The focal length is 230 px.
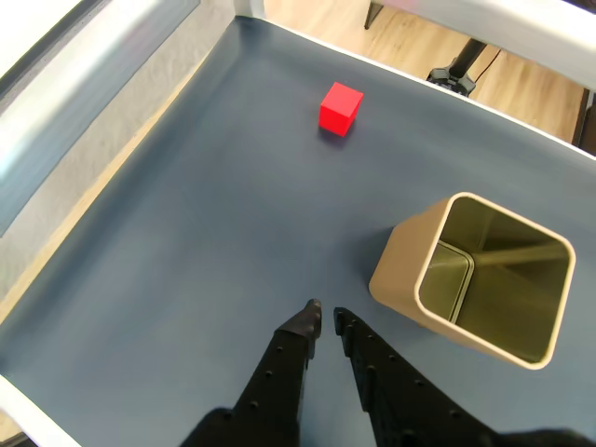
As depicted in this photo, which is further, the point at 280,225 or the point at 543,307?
the point at 280,225

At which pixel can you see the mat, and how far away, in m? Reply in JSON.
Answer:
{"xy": [298, 177], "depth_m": 0.221}

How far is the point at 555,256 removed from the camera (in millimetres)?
132

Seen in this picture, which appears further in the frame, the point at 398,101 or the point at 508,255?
the point at 398,101

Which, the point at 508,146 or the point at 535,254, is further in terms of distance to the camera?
the point at 508,146

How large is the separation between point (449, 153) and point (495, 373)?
8.02 inches

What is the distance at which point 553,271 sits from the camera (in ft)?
0.427

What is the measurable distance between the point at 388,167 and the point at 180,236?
0.209 meters

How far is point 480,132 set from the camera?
0.743 feet

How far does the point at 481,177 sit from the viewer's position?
222mm

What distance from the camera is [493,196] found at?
220mm

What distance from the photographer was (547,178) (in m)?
0.223

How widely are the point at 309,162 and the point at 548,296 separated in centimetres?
18.8

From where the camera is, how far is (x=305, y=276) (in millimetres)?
209

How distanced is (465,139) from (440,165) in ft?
0.123

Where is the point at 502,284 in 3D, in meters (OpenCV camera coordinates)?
(0.151, 0.044, 0.163)

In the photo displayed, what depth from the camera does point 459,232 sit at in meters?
0.176

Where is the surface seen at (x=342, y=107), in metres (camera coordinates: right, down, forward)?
(0.046, -0.106, 0.209)
